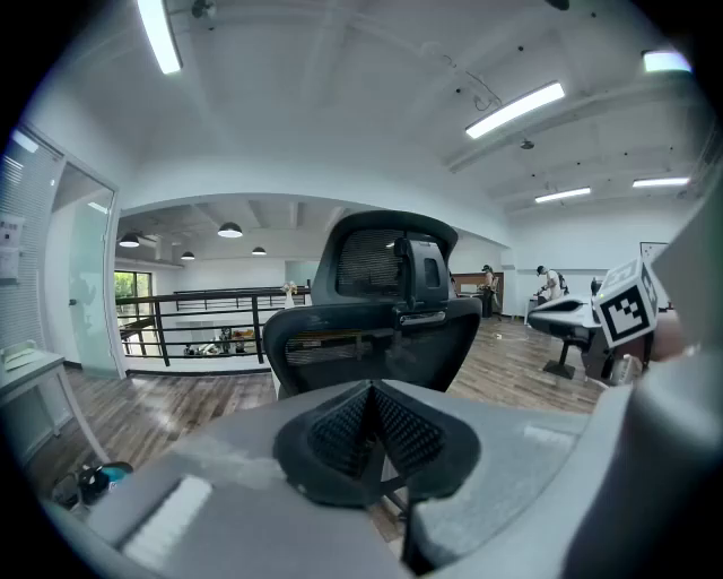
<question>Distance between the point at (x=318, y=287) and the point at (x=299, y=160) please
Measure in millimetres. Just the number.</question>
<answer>2373</answer>
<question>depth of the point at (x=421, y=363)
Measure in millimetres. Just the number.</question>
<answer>407</answer>
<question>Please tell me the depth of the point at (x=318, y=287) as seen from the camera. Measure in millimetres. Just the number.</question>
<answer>326</answer>
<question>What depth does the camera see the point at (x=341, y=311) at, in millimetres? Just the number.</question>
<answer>265</answer>
